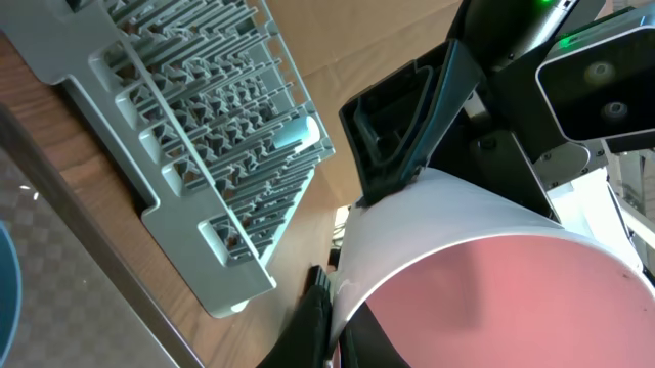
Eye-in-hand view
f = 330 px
What distance separates the surface at (x=534, y=94) from the camera? Measure in m. Just the number.
0.148
Which of these is closer to the viewer: the surface at (x=260, y=90) or the surface at (x=148, y=319)?
surface at (x=148, y=319)
Work out how far the surface at (x=248, y=173) is from the camera's viewpoint. Measure in m. Just the number.
0.573
For this image, determine the depth of the surface at (x=291, y=342). Measure in m. Just the number.
0.061
